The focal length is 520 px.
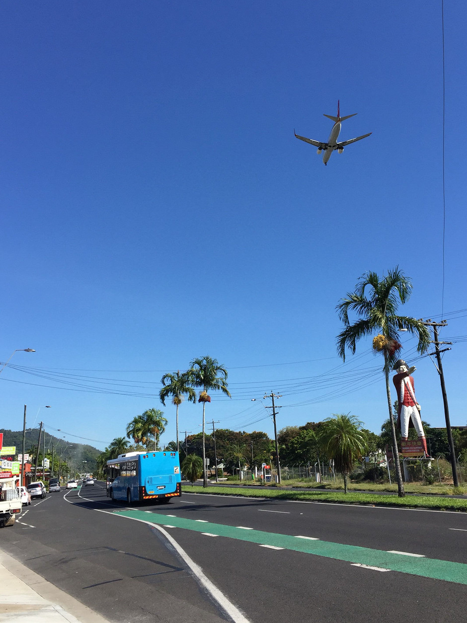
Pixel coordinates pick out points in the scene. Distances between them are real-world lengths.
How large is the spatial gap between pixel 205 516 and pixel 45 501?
1237 inches

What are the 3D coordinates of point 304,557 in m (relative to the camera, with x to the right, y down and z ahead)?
(1.47, 5.10, 10.73)

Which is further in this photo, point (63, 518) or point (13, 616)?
point (63, 518)

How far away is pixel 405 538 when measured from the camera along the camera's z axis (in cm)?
1222

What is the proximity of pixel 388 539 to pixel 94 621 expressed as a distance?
300 inches

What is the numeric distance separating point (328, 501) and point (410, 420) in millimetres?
8856

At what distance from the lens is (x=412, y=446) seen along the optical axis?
38.9 metres

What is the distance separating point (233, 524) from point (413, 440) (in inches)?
1046

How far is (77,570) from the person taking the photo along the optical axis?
11103 millimetres

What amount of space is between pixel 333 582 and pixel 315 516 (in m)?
10.4

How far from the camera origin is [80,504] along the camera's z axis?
119ft

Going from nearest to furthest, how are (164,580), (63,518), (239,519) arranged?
1. (164,580)
2. (239,519)
3. (63,518)

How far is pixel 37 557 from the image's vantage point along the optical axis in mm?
13345

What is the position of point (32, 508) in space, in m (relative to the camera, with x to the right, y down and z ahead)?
(-13.36, 13.15, 34.57)

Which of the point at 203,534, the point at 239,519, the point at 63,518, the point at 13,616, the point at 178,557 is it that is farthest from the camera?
the point at 63,518

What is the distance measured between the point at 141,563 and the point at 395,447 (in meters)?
16.8

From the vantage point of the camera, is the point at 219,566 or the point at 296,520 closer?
the point at 219,566

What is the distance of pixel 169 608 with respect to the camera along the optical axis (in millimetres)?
7542

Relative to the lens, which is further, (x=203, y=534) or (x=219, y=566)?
(x=203, y=534)

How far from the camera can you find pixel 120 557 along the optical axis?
12.2 meters

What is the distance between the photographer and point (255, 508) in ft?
75.5

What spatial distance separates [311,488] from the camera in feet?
133

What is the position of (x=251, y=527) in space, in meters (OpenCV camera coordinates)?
(0.56, 6.82, 16.36)
